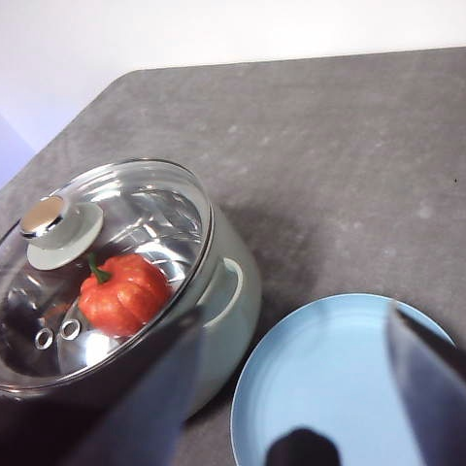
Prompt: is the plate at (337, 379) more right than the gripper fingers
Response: yes

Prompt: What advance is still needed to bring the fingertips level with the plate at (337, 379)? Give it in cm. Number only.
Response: 20.3

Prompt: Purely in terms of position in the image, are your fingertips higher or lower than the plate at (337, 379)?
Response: higher

